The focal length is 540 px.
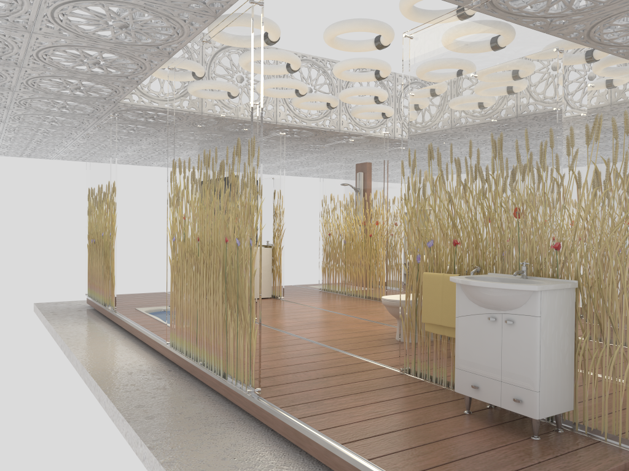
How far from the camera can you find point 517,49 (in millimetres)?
3283

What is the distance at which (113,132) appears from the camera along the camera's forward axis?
24.0 feet

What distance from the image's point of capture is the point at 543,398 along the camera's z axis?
2.83 meters

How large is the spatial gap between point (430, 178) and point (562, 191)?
3.43 feet

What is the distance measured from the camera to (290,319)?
260 inches

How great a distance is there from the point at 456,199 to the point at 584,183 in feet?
2.99

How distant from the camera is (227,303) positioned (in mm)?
3857

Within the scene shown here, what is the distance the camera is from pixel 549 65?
310cm

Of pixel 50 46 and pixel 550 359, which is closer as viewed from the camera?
pixel 550 359

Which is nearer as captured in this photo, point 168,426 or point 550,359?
point 550,359

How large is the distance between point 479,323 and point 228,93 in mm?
2281

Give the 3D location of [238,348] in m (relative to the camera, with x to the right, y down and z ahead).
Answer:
(-0.51, 0.76, 3.70)

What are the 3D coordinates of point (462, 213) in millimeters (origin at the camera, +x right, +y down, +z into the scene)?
(993, -150, 3645)

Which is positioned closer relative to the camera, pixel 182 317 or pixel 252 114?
pixel 252 114

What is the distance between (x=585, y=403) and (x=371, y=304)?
16.9 ft

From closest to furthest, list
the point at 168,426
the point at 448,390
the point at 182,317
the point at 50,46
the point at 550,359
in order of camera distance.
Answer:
the point at 550,359 < the point at 168,426 < the point at 448,390 < the point at 182,317 < the point at 50,46

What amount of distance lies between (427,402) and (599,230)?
58.3 inches

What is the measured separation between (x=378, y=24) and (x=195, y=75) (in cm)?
188

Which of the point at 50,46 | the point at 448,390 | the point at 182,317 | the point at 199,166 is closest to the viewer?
the point at 448,390

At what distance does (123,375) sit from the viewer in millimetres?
4657

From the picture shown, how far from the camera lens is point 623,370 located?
2.75 meters

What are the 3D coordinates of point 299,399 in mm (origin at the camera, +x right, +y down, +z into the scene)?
(-97, 1060, 3514)

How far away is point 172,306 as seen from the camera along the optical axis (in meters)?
4.93
